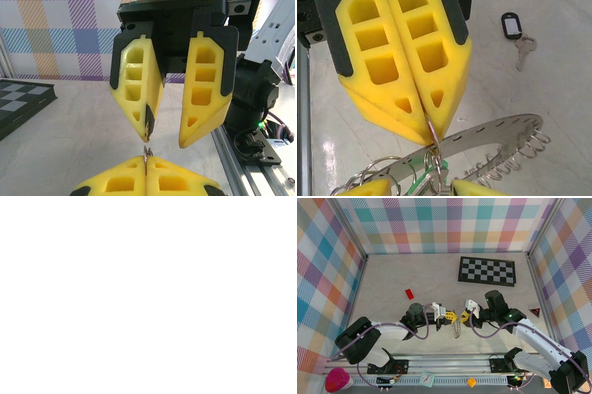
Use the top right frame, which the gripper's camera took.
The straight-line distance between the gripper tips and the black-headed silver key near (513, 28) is 31.0 cm.
